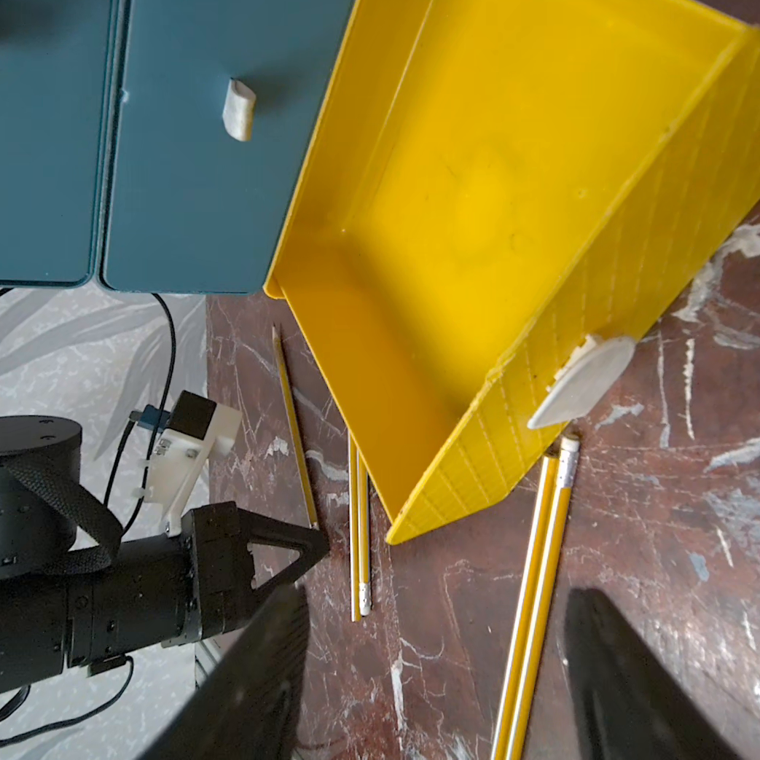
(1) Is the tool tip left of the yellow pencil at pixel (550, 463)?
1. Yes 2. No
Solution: 1
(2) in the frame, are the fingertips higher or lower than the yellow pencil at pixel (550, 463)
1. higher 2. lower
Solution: 2
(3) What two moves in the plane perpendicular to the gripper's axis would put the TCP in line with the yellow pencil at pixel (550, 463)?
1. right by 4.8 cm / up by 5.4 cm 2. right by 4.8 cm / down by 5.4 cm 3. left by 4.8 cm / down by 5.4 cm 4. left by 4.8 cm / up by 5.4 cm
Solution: 2
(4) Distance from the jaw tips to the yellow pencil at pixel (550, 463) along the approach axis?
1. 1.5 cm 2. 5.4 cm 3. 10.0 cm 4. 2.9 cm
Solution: 3
